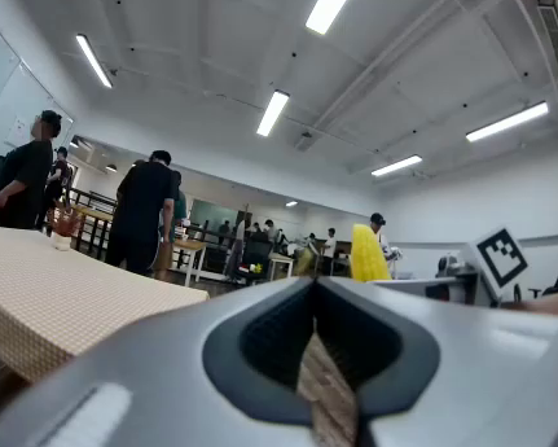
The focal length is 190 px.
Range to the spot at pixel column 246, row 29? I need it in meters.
The spot at pixel column 246, row 29 sits about 1.860m away.

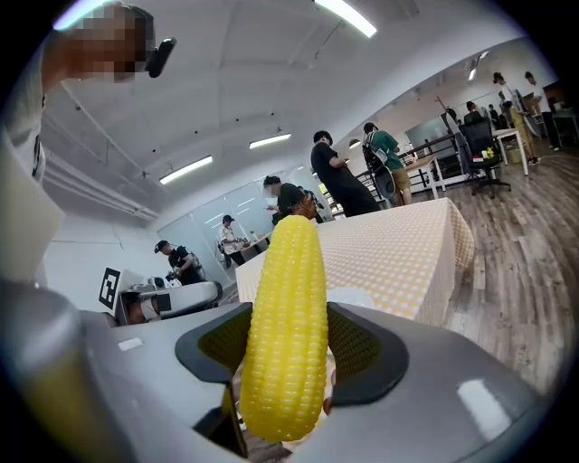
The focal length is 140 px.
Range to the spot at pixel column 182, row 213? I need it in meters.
The spot at pixel column 182, row 213 sits about 3.068m away.

